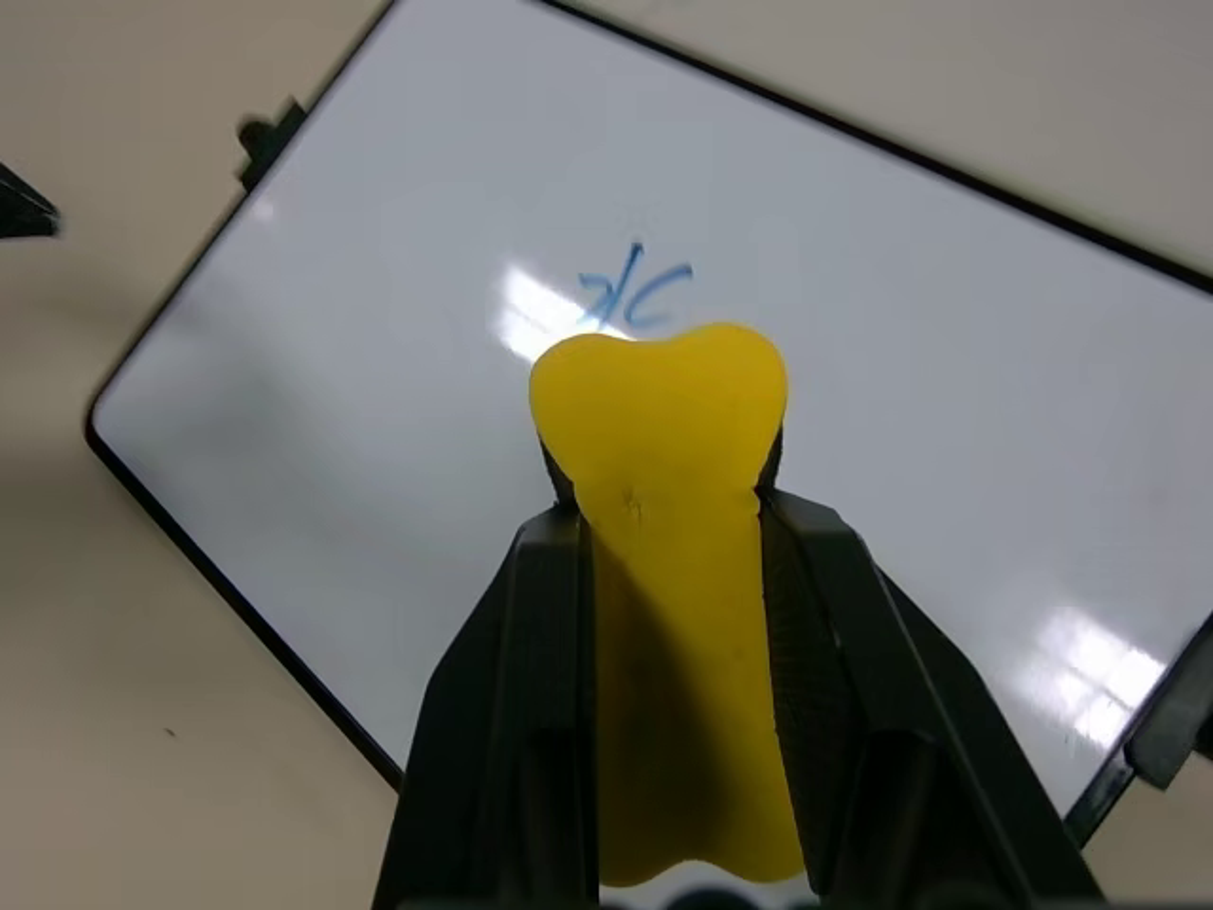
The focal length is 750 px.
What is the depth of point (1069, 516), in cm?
15.9
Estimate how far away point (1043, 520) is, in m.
0.160
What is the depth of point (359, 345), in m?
0.215
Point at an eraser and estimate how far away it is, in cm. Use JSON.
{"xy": [662, 493], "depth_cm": 9.4}
